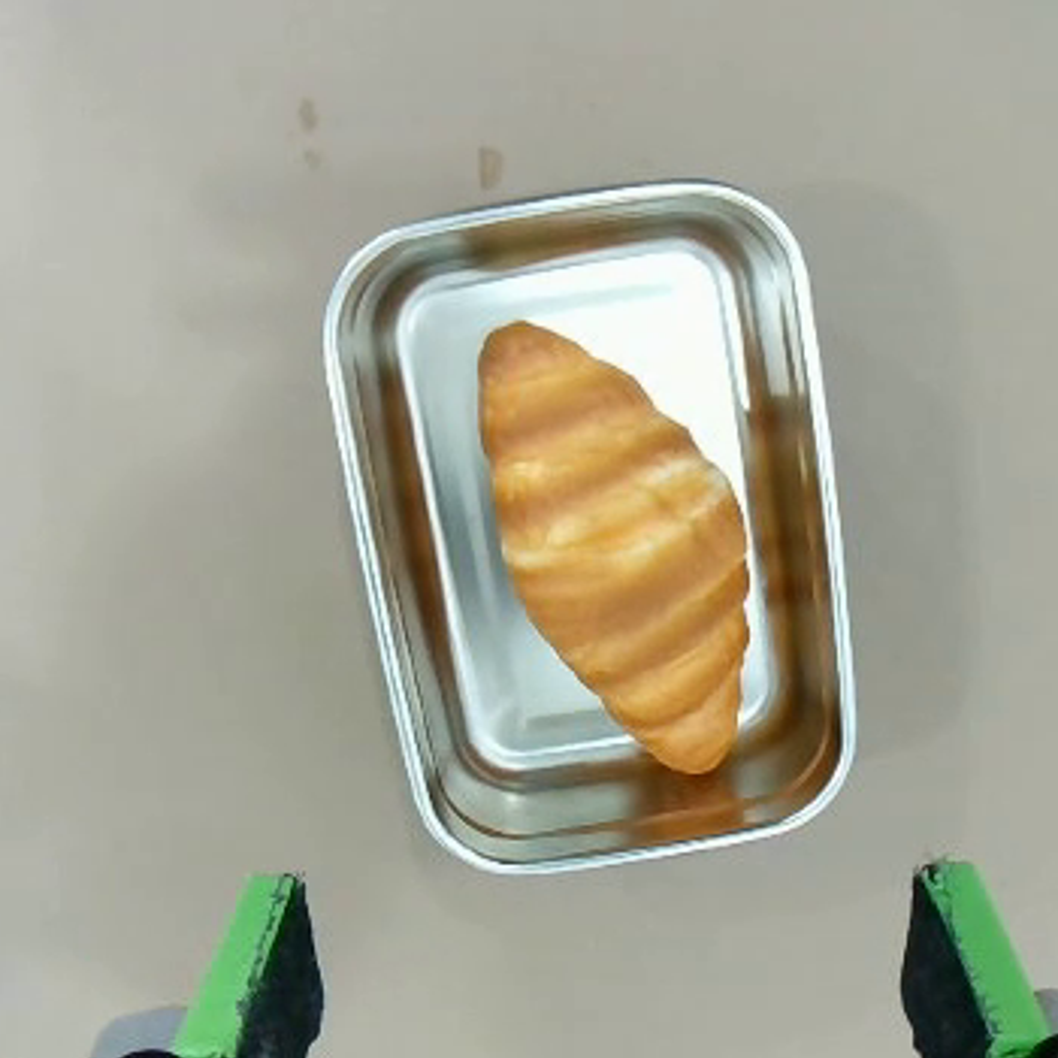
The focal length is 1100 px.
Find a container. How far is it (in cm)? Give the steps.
Position in the image: (678, 279)
Edges: (361, 562), (834, 492)
Size in pixels = √((834 - 361)² + (562 - 492)²) = 478 px
Physical size ≈ 13.5 cm
Depth = focal length · physical size / size in pixels = 1100 · 13.5 / 478 = 31.1 cm
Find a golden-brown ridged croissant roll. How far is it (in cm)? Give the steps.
Position in the image: (624, 542)
Edges: (479, 373), (738, 680)
Size in pixels = √((738 - 479)² + (680 - 373)²) = 402 px
Physical size ≈ 11.7 cm
Depth = focal length · physical size / size in pixels = 1100 · 11.7 / 402 = 32.0 cm
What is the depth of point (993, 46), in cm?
30.2
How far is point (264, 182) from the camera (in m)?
0.312
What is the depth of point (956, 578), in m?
0.347
